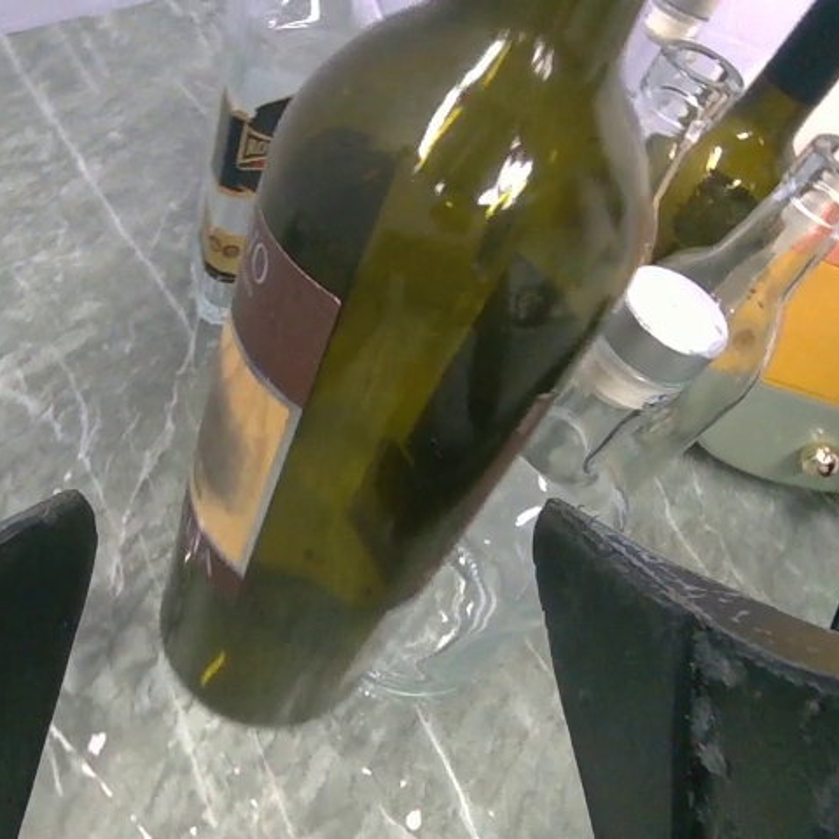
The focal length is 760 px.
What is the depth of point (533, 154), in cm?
12.1
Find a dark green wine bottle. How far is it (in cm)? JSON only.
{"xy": [455, 219], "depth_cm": 12.4}
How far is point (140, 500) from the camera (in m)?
0.38
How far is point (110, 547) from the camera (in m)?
0.36
